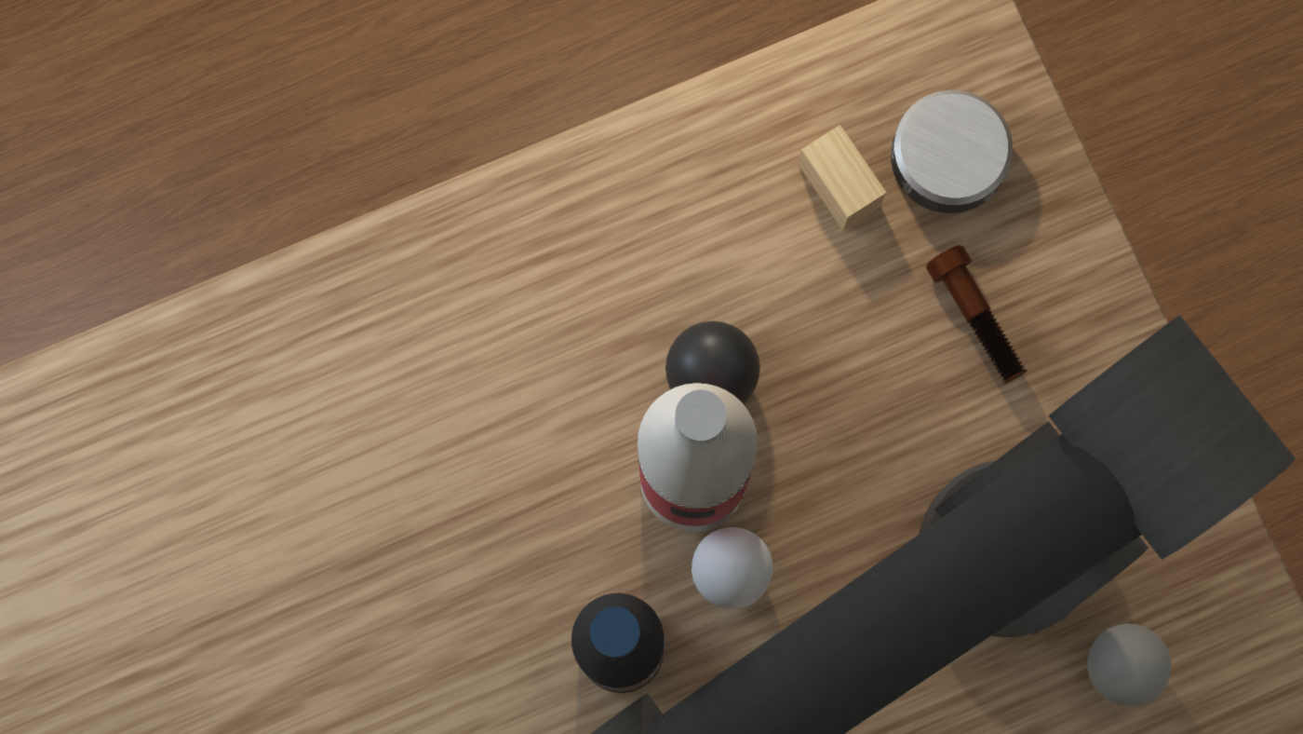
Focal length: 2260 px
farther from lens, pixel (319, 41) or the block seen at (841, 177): pixel (319, 41)
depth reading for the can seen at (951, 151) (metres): 1.62
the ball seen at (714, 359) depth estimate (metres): 1.56
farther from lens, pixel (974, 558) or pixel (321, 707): pixel (321, 707)
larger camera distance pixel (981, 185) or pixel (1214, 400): pixel (981, 185)
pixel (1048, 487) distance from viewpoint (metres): 1.26
